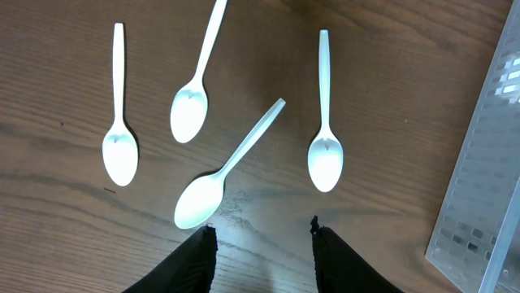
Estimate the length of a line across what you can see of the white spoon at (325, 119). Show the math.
Physical size ≈ 17.0 cm
Endpoints: (325, 30), (325, 191)
Size in pixels = 191 - 30 = 161 px
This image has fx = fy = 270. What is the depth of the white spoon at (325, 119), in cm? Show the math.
Distance = focal length · physical size / size in pixels = 270 · 17.0 / 161 = 28.5 cm
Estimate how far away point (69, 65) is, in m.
0.276
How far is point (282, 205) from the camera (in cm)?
28.5
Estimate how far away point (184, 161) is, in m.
0.282
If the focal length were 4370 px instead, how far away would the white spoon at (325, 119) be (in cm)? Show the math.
Distance = focal length · physical size / size in pixels = 4370 · 17.0 / 161 = 461.4 cm
